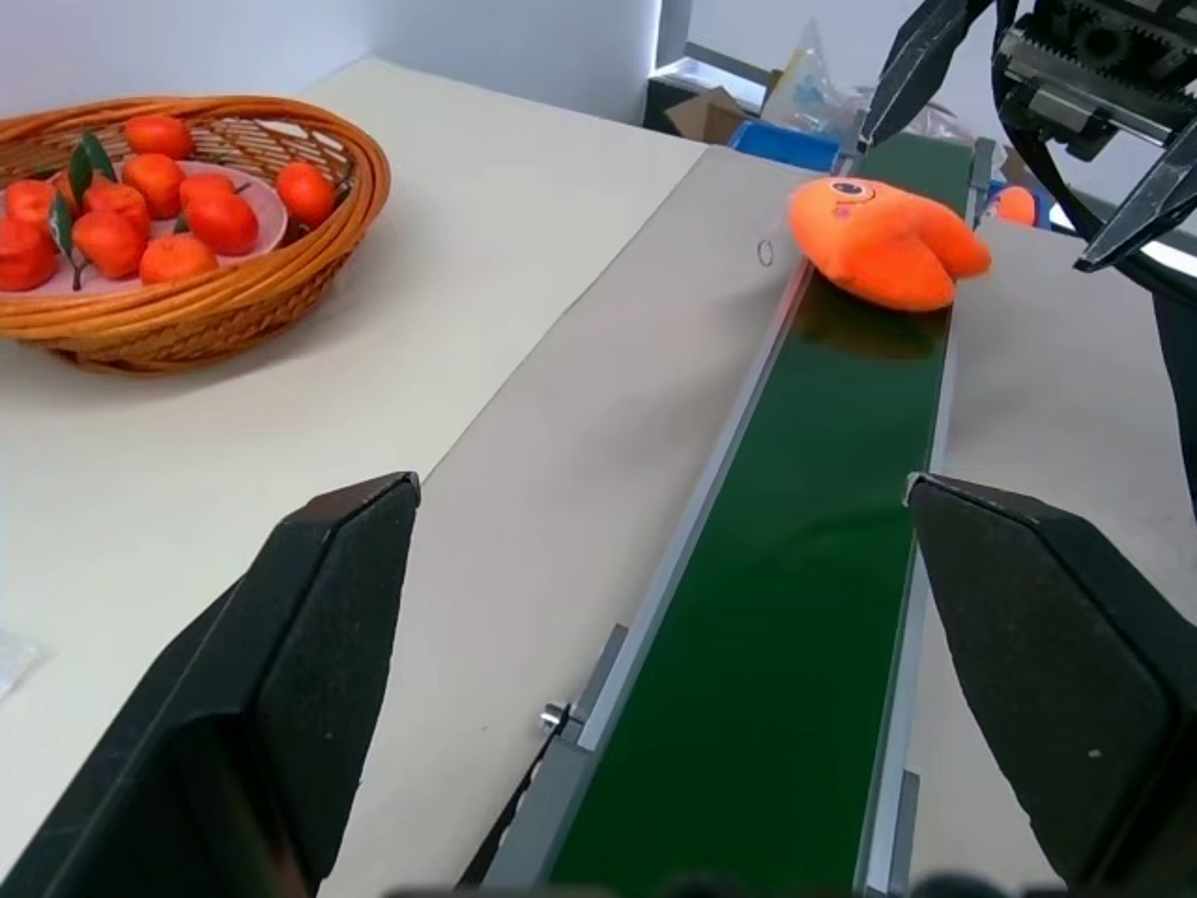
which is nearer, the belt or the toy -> The belt
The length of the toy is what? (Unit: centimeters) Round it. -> About 10 cm
